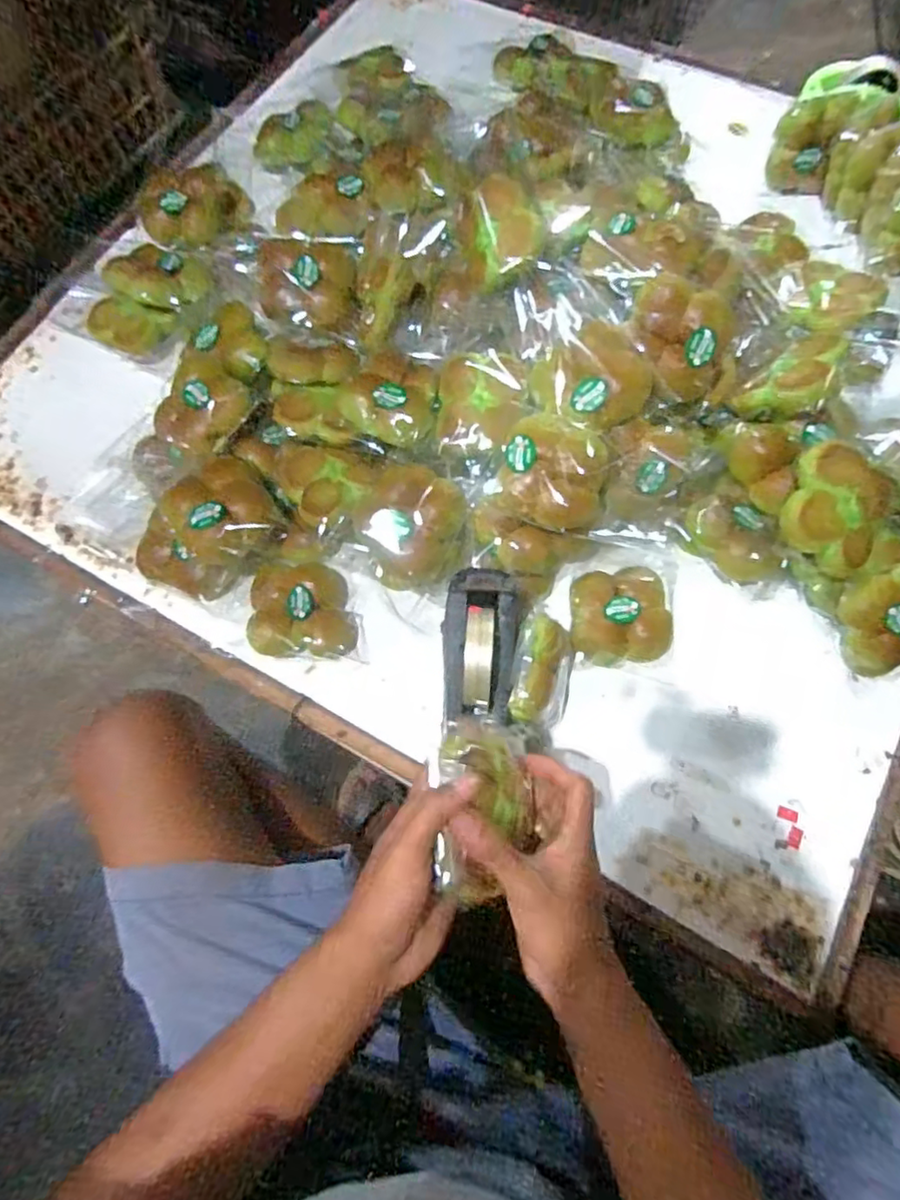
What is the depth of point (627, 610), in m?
0.661
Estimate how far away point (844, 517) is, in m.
0.589
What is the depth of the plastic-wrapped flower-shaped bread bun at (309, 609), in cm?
68.8
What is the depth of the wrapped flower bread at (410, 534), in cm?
66.9
